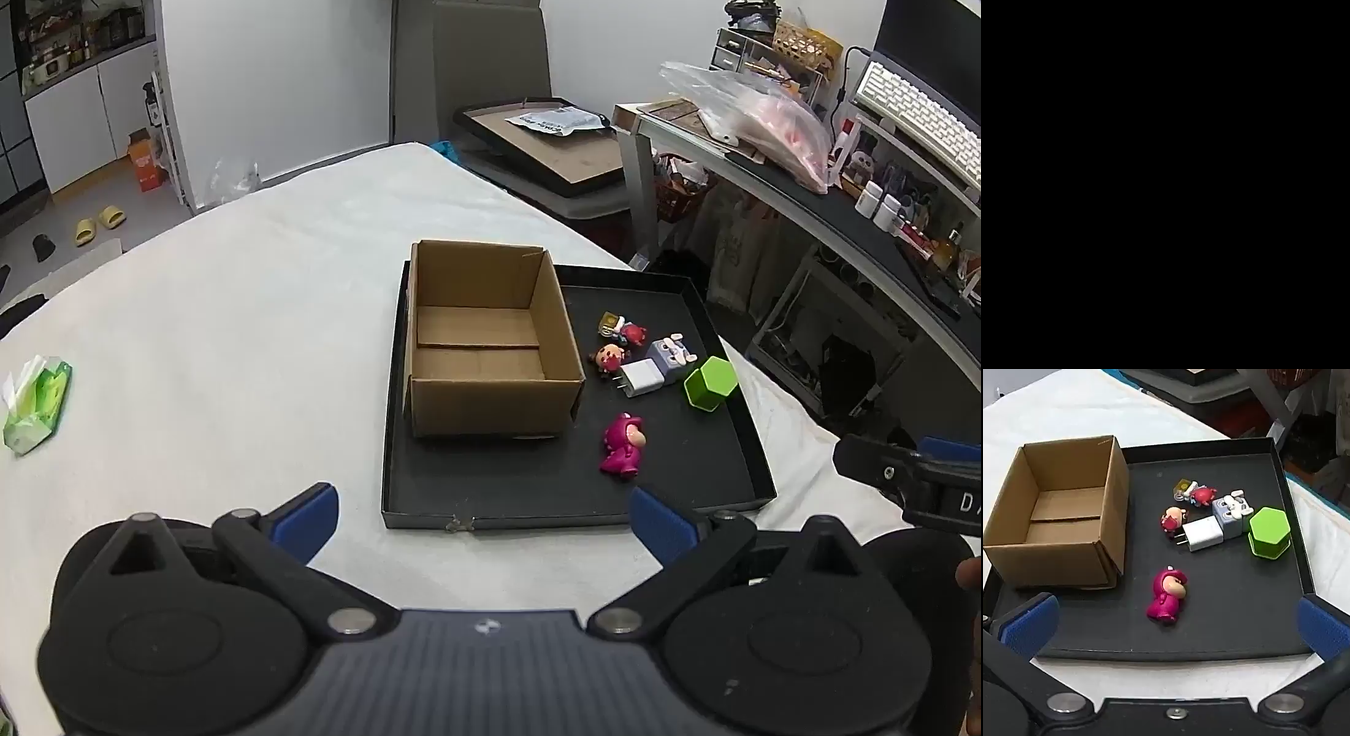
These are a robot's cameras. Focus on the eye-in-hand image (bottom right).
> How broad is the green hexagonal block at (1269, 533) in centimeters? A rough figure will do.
5 cm
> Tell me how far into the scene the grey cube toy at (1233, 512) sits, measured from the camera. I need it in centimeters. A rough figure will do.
47 cm
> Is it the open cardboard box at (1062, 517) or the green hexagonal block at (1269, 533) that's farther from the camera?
the open cardboard box
